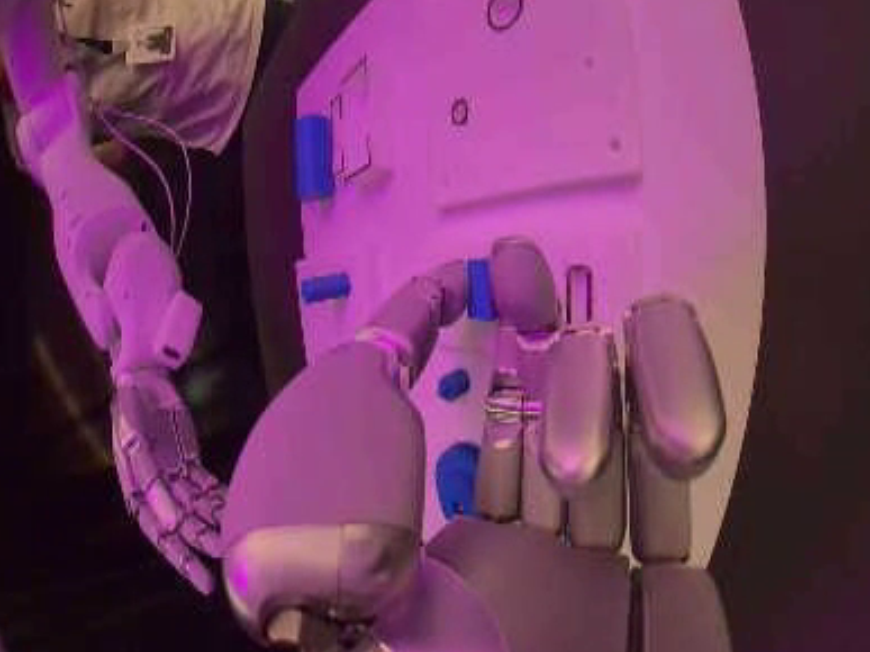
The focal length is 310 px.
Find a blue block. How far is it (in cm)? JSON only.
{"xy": [315, 176], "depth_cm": 22.1}
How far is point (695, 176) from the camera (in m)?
0.090
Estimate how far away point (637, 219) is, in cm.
10.7
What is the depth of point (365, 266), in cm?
21.1
